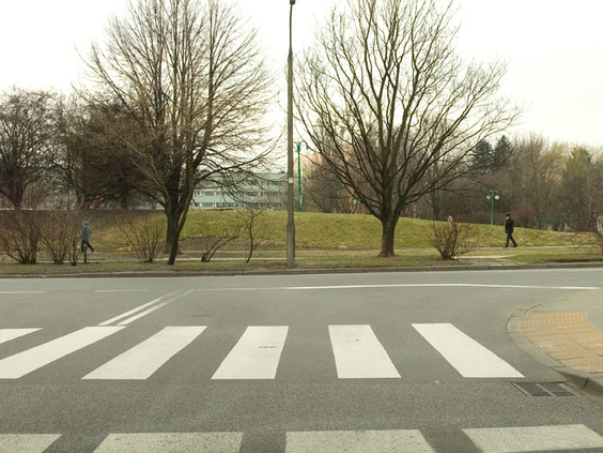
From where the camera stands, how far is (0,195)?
5659cm

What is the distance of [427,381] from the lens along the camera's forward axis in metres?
7.00

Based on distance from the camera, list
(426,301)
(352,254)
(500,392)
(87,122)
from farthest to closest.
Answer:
(87,122) > (352,254) > (426,301) > (500,392)

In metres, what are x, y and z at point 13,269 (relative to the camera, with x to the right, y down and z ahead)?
(-9.63, 1.41, 25.78)

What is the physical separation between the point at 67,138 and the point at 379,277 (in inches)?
1477

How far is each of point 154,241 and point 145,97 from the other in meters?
6.68

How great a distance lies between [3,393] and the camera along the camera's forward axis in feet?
22.3

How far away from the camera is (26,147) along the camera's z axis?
57977mm

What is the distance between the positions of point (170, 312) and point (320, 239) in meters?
32.9

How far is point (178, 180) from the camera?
33609 millimetres

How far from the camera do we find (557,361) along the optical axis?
792 cm

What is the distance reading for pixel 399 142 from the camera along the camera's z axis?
1112 inches

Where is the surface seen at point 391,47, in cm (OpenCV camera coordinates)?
(341, -674, 2759)

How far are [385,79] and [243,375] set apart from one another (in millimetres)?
22127

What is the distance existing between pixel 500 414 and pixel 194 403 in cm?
249

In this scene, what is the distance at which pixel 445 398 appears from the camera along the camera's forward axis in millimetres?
6290

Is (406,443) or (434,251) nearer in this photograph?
(406,443)

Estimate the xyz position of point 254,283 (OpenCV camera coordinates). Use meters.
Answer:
(-1.22, 1.50, 19.96)

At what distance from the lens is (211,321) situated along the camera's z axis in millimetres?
11729

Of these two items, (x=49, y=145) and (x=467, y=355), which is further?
(x=49, y=145)

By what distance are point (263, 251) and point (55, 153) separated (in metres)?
25.7

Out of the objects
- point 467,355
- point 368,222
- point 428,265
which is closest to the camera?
point 467,355

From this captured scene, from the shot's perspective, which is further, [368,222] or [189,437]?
[368,222]
